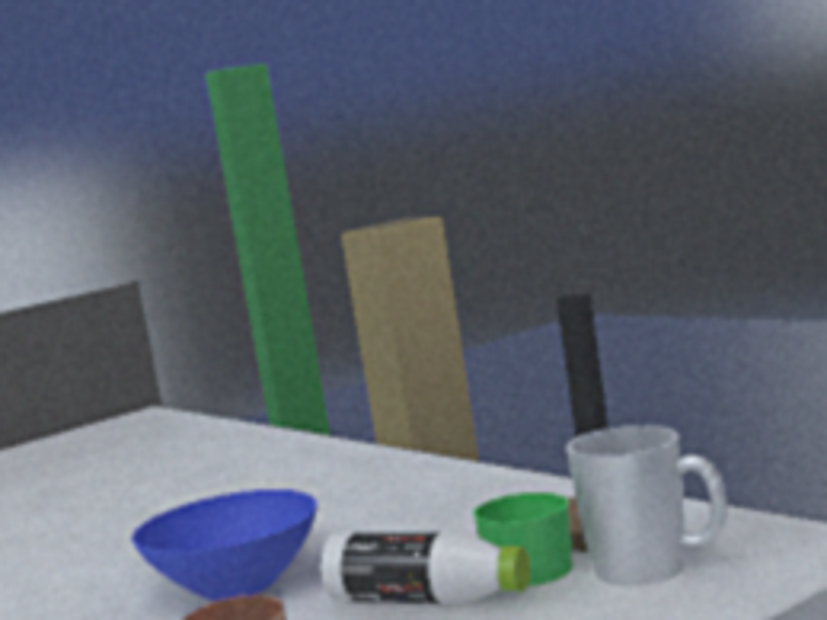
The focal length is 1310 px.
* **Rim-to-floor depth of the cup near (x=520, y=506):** 4.3 centimeters
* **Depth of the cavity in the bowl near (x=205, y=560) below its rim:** 5.2 centimeters
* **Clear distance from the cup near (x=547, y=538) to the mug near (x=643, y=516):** 0.9 centimeters
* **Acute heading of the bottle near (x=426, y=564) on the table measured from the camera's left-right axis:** 24 deg
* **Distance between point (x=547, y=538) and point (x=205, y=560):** 24.3 centimeters
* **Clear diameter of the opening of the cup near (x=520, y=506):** 6.4 centimeters
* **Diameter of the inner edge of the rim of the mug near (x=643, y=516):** 6.8 centimeters
